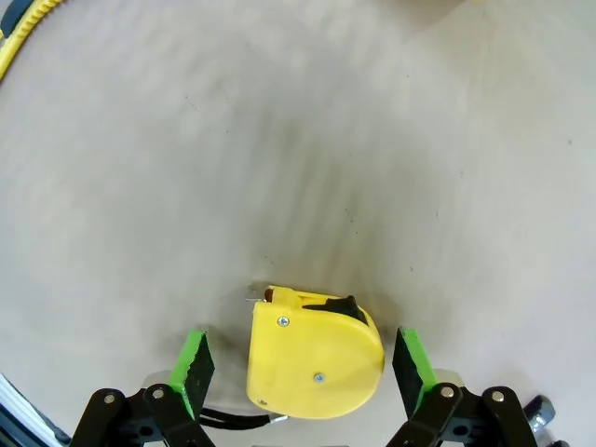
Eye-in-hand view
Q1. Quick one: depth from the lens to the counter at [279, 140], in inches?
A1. approx. 4.9in

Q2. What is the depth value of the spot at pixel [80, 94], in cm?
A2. approx. 11.7cm

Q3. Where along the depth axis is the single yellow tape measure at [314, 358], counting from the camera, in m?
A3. approx. 0.128m

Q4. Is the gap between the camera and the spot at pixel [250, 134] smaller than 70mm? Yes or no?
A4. no

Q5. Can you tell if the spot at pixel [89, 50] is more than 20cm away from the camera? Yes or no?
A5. no

